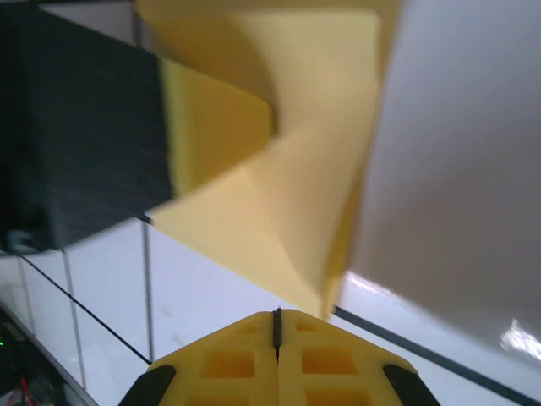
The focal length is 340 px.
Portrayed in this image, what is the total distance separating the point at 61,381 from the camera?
1.067 ft

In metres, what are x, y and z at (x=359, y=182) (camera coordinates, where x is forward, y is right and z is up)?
(0.100, 0.027, 0.007)

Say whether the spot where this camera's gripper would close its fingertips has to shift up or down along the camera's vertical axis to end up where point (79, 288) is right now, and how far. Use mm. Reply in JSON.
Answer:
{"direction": "down", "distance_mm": 26}

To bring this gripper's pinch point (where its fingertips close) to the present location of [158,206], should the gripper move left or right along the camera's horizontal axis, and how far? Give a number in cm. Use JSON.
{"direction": "left", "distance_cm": 3.1}

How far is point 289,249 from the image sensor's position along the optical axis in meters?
0.122

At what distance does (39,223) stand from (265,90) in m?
0.079

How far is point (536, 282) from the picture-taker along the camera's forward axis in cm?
8.1

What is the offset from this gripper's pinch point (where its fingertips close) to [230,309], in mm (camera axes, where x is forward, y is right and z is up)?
(57, -20, -12)

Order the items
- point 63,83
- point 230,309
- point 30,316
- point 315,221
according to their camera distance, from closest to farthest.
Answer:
point 63,83 → point 315,221 → point 230,309 → point 30,316

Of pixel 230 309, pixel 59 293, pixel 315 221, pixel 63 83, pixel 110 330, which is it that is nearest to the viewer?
pixel 63 83

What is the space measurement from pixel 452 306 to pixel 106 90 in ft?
0.349

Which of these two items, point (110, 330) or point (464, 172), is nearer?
point (464, 172)

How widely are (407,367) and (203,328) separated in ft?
0.405

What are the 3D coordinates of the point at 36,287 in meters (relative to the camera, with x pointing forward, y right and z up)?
(0.304, -0.215, -0.074)

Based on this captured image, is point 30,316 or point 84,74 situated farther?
point 30,316

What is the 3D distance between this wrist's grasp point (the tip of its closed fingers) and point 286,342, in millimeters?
22

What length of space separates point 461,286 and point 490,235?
0.016 m

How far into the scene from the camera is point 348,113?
0.318 feet

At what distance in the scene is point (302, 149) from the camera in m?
0.109

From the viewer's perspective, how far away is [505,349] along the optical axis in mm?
88

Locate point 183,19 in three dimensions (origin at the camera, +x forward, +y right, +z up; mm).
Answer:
(124, -32, 70)

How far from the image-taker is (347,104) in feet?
0.317

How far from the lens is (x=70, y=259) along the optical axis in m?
0.242

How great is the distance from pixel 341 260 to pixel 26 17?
103 mm

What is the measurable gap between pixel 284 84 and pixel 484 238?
0.238 feet

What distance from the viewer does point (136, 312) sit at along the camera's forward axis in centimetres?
20.3

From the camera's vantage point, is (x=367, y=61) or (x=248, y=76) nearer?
(x=367, y=61)
